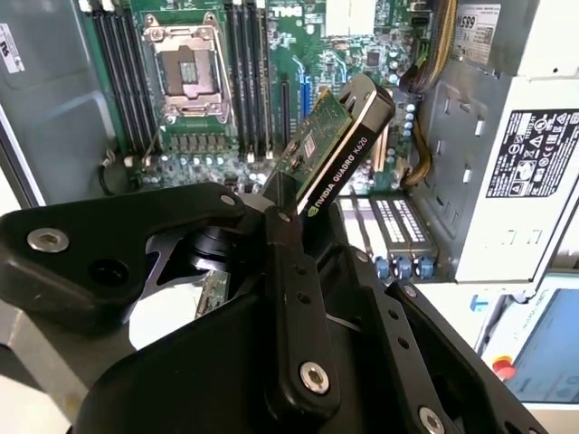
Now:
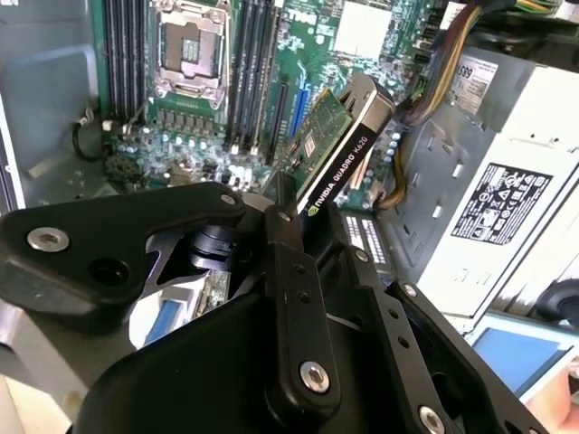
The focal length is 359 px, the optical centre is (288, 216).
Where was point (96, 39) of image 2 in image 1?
[102, 84]
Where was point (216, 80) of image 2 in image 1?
[219, 95]
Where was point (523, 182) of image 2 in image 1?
[556, 123]
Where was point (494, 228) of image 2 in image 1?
[534, 180]
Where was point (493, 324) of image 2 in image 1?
[563, 284]
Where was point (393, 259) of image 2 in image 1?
[432, 234]
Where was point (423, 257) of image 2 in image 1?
[462, 226]
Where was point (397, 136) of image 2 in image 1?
[412, 107]
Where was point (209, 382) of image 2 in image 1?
on the gripper
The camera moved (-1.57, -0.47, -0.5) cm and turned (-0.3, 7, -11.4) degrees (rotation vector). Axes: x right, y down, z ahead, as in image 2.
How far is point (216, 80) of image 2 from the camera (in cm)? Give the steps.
Match in image 1: (219, 95)
Lens distortion: small
Corrected for the turn = (219, 95) rotated by (0.3, -7, 11.4) degrees = (199, 74)
Disparity in x = 199 − 216 = -17 px
Pixels from centre = 199 − 288 = -89 px
Depth = (focal length × move right − pixels from centre × move ahead) / disparity = (359 × (-1.57) − (-89) × (-0.5)) / (-17) = (-563.63 − 44.5) / (-17) = -608.13 / (-17) = 35.8 cm
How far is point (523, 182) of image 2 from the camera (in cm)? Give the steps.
Match in image 1: (556, 123)
Lens distortion: small
Corrected for the turn = (556, 123) rotated by (0.3, -7, 11.4) degrees = (505, 175)
Disparity in x = 505 − 523 = -18 px
Pixels from centre = 505 − 288 = 217 px
Depth = (focal length × move right − pixels from centre × move ahead) / disparity = (359 × (-1.57) − 217 × (-0.5)) / (-18) = (-563.63 − (-108.5)) / (-18) = -455.13 / (-18) = 25.3 cm
